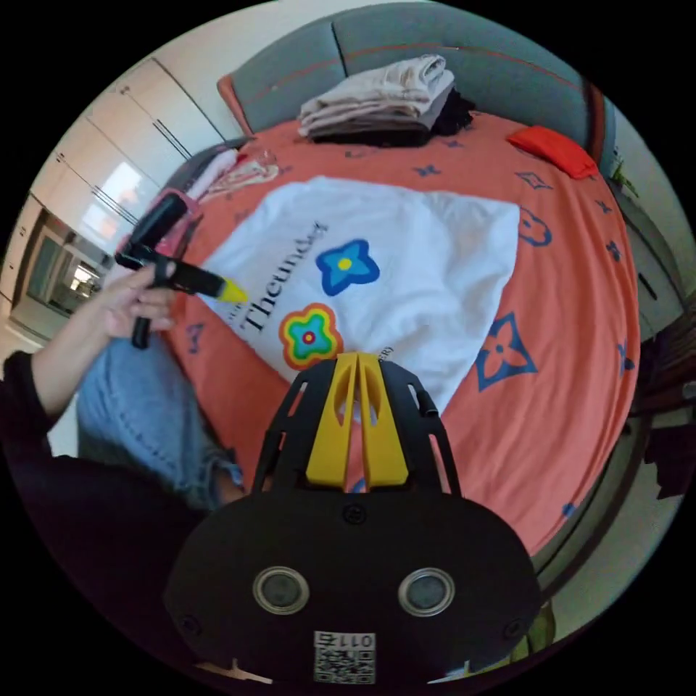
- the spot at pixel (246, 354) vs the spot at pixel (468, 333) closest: the spot at pixel (468, 333)
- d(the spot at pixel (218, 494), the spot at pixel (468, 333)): 34 cm
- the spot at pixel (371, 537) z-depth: 4 cm
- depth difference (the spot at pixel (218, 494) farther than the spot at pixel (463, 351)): 3 cm
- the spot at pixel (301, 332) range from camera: 21 cm
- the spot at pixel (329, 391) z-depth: 9 cm
